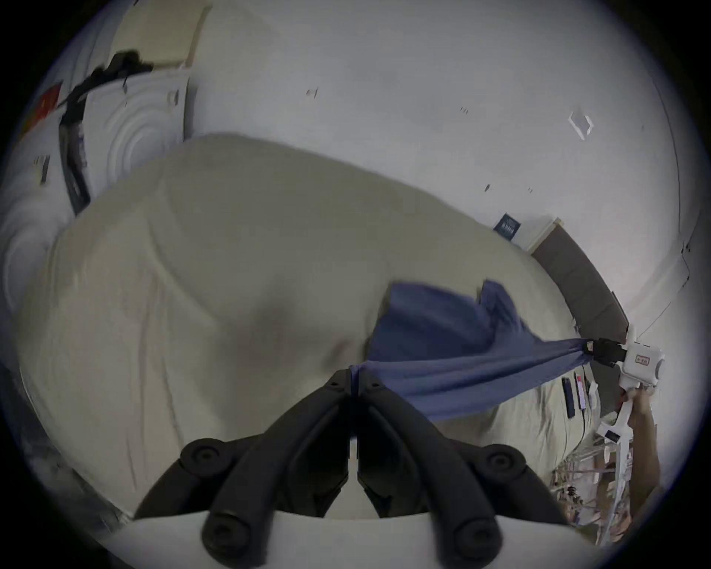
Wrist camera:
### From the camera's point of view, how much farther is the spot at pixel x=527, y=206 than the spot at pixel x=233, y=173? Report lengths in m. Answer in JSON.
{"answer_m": 0.487}

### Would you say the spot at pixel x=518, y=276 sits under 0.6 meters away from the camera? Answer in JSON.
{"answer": false}

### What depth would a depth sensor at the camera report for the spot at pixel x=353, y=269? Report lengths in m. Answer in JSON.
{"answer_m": 0.374}

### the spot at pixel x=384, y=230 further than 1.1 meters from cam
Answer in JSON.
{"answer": false}

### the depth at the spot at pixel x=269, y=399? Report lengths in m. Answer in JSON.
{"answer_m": 0.197}

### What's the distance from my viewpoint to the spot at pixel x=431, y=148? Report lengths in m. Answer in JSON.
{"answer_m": 0.799}

